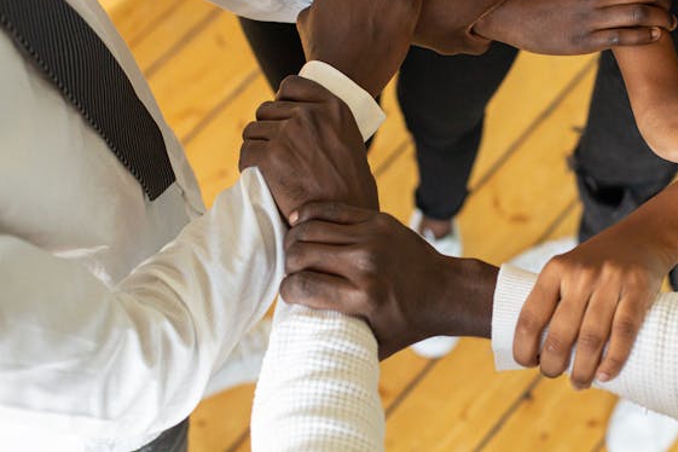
the ribbed knit cuff near (508, 312) estimated length - 0.08 m
distance between the ribbed knit cuff near (508, 312) and the white sneaker near (451, 251) - 0.77 m
the white shirt cuff near (347, 94) z-depth - 1.22 m
